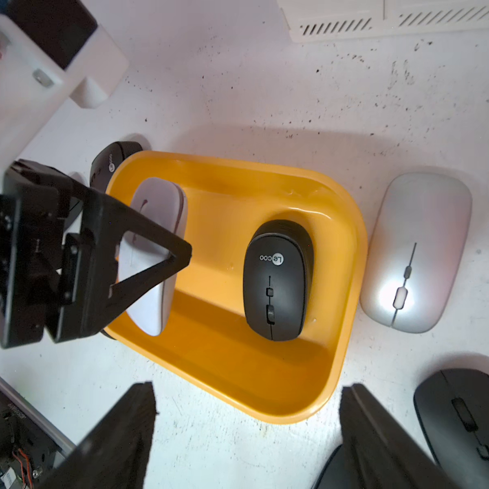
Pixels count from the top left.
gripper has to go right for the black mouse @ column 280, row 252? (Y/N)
Y.
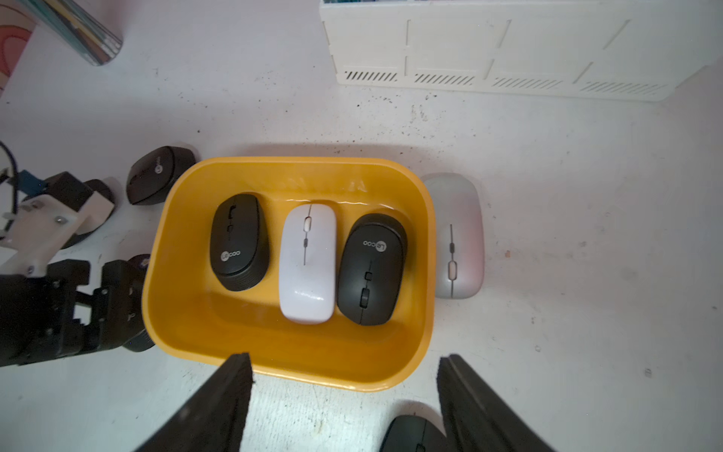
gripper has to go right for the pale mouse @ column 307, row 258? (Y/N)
N.
